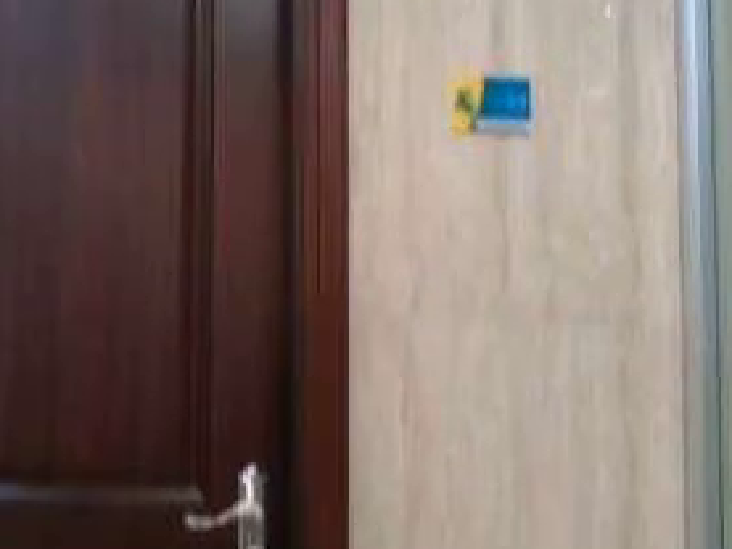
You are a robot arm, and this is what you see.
Q: Depth of pixel (453,241) from the viewer (m)? Digits only.
A: 1.26
Q: How far from the camera would you say pixel (688,365) is (m)? Digits only.
A: 1.33
Q: What's the depth of pixel (1,64) in this frame (m)? Digits only.
A: 1.22
